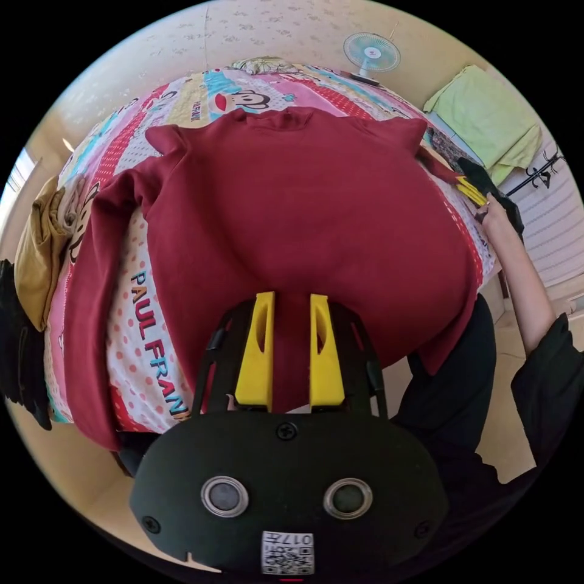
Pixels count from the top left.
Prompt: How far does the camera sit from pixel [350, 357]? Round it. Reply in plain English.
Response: It's about 8 cm away.

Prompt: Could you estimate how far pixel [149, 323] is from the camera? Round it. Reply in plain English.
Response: Pixel [149, 323] sits about 13 cm away.

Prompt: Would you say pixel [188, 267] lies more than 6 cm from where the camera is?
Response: Yes.

